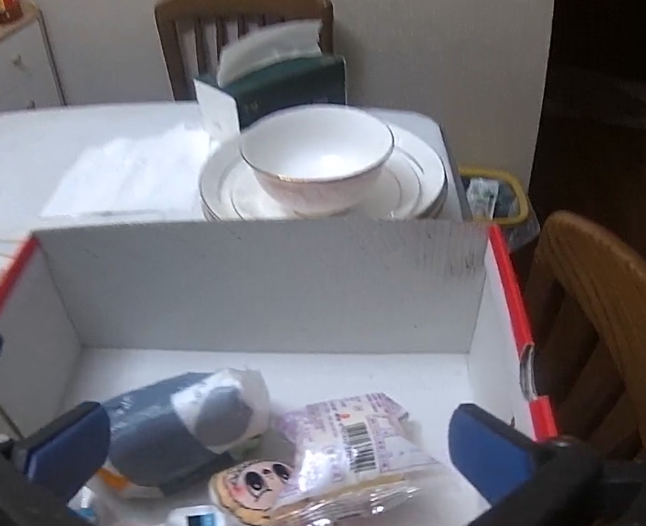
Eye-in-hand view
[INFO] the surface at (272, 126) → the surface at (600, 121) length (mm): 2325
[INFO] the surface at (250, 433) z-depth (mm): 273
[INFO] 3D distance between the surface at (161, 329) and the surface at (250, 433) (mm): 123
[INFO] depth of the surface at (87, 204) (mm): 528
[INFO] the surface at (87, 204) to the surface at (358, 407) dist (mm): 387
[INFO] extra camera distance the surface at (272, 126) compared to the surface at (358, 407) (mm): 173
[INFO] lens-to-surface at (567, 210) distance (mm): 1779
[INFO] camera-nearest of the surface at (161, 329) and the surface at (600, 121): surface at (161, 329)
